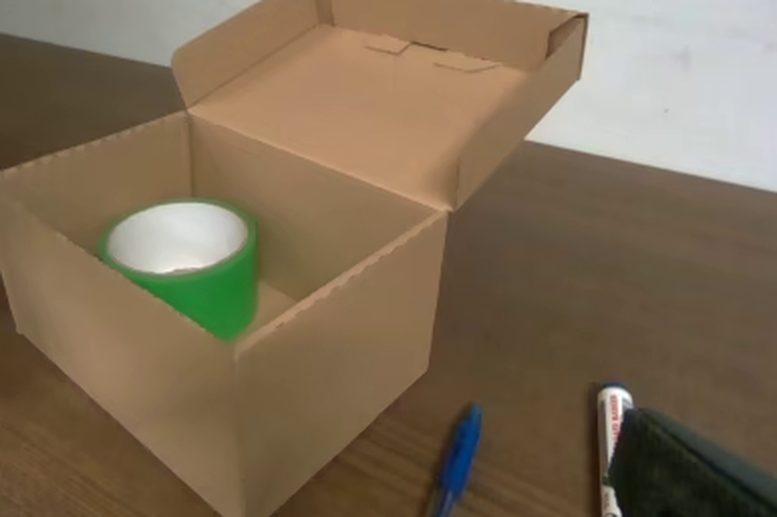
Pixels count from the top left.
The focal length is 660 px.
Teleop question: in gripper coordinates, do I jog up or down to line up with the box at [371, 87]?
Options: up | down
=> down
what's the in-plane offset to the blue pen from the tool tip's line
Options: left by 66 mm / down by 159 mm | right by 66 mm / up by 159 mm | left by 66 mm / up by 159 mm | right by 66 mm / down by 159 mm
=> right by 66 mm / down by 159 mm
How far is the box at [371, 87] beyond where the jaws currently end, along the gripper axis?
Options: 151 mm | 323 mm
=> 323 mm
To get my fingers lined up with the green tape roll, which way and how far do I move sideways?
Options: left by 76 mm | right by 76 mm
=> left by 76 mm
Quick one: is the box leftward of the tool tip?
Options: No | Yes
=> No
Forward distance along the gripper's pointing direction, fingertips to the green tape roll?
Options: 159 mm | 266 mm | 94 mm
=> 266 mm
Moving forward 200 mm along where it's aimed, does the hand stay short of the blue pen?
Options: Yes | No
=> No
